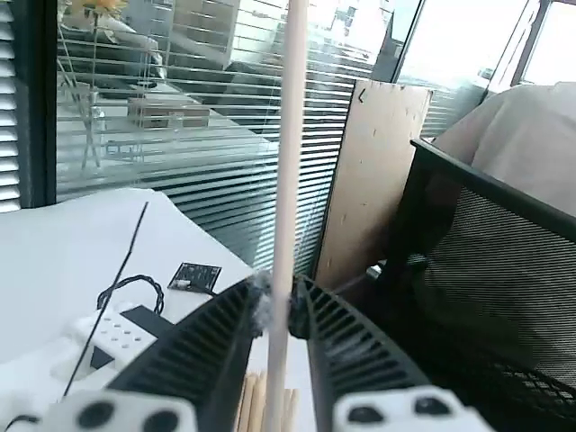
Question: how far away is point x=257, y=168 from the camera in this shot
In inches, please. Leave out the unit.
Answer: 38.5

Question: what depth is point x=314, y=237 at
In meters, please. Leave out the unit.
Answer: 1.236

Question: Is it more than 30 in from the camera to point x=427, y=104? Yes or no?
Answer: Yes.

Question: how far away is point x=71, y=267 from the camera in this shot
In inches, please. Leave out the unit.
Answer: 20.4

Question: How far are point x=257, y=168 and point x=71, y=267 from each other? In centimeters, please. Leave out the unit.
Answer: 52.9

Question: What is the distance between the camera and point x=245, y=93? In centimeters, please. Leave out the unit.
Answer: 85.2

